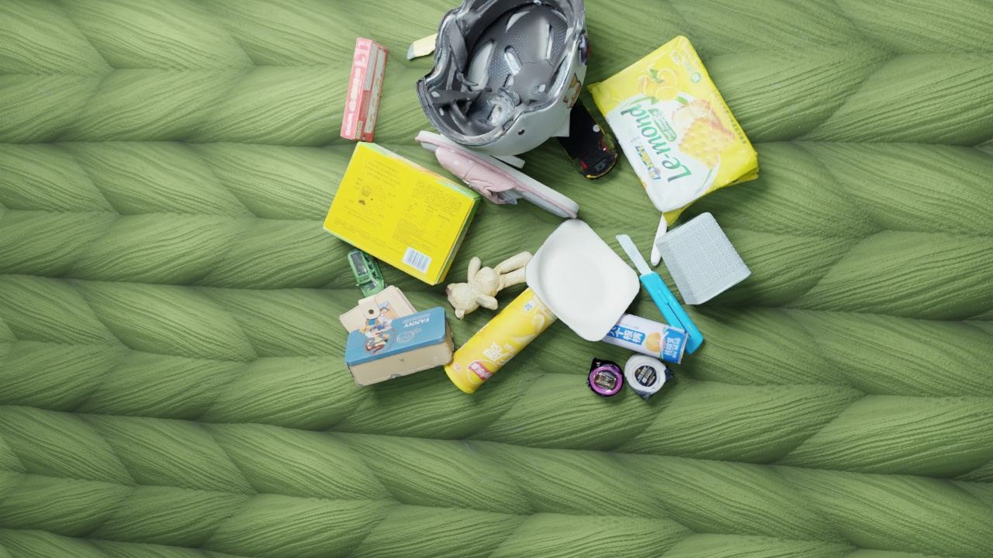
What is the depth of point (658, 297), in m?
1.107
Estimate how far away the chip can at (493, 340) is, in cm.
114.0
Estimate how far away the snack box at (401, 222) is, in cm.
114.2
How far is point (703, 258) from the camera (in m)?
1.015
